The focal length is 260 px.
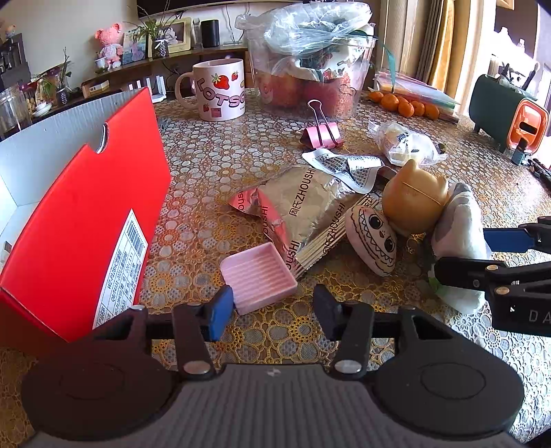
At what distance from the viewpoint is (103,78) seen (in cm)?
128.7

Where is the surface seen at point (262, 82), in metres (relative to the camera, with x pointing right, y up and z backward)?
(-0.016, 0.239, -0.370)

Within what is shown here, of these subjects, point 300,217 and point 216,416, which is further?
point 300,217

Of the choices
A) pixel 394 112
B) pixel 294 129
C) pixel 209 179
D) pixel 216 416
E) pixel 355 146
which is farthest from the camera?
pixel 394 112

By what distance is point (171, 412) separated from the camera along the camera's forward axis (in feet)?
0.138

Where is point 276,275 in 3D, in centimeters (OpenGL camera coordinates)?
(0.2, -3.0, -16.7)

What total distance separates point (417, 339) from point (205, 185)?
0.236 metres

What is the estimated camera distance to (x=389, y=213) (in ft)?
0.551

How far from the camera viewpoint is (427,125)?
0.406 metres

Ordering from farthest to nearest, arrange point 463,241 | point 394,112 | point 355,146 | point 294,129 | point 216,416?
point 394,112, point 294,129, point 355,146, point 463,241, point 216,416

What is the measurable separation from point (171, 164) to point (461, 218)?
29.5 centimetres

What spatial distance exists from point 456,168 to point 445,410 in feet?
1.217

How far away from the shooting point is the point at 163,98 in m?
1.502

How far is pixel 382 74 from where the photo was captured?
1.653 ft

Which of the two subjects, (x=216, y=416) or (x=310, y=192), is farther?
(x=310, y=192)

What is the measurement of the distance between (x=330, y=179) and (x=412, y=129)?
30.8 centimetres

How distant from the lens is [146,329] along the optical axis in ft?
0.248

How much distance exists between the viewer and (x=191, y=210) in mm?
229

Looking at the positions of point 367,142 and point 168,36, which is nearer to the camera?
point 367,142

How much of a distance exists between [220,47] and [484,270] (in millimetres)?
1807

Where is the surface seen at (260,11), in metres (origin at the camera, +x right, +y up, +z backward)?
(-0.085, 1.533, -1.330)

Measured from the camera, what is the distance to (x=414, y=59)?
3.946 feet

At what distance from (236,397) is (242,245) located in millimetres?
154
